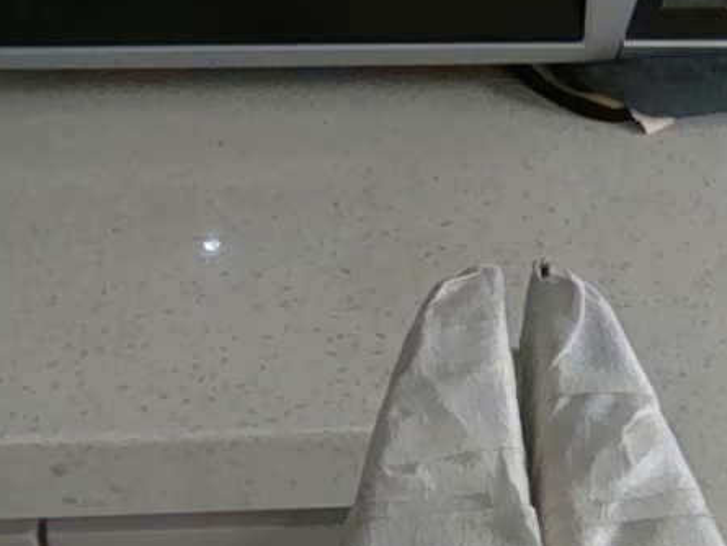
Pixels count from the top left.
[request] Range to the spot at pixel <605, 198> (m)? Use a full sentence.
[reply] The spot at pixel <605, 198> sits 0.472 m from the camera.
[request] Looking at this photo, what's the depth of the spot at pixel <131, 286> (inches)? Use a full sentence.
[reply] The depth of the spot at pixel <131, 286> is 16.2 in.
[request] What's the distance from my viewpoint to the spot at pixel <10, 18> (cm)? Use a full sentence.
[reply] The spot at pixel <10, 18> is at a depth of 48.2 cm.
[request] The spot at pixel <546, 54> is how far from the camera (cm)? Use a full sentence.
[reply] Looking through the camera, the spot at pixel <546, 54> is about 51.0 cm away.
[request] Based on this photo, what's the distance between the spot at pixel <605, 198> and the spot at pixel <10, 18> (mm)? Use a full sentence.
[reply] The real-world distance between the spot at pixel <605, 198> and the spot at pixel <10, 18> is approximately 275 mm.
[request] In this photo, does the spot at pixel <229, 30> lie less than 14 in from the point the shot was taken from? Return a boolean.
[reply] False
